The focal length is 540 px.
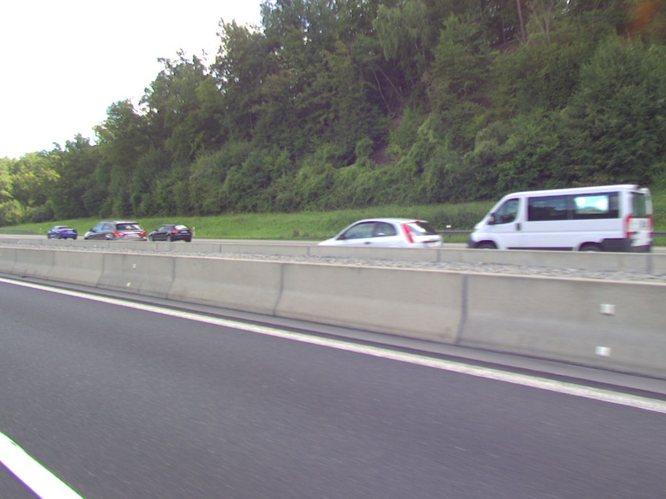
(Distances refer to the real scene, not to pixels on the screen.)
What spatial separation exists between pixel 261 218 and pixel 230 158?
17.5 meters

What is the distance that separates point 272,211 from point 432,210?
27965mm

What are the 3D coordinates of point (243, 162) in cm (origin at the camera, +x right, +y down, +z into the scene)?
(-1235, -1175, 7564)

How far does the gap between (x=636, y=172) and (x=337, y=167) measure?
35.8 m

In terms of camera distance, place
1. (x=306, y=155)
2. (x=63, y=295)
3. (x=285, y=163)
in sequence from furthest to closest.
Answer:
(x=306, y=155) → (x=285, y=163) → (x=63, y=295)

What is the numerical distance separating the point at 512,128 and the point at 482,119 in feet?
16.1

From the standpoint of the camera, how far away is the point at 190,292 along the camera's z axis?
10.9 meters

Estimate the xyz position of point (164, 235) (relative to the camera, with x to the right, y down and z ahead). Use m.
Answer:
(-7.91, -0.69, 26.07)

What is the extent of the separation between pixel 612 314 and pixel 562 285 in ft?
1.89

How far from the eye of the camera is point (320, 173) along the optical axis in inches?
2644

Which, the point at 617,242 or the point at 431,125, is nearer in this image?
the point at 617,242

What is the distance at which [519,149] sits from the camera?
4593cm

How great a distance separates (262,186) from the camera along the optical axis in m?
70.9

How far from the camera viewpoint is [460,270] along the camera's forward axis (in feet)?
26.4

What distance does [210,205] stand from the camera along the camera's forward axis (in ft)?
250

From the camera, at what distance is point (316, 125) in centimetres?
7590

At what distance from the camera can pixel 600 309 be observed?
18.0 ft

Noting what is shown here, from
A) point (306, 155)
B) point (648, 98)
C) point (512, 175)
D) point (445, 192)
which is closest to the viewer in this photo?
point (648, 98)

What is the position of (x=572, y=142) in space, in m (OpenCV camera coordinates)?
(18.92, -8.18, 41.49)

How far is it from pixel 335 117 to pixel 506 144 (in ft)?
109

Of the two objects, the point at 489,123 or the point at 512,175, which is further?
the point at 489,123

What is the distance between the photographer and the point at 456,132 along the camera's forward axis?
58887 millimetres

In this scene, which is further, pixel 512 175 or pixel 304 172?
pixel 304 172
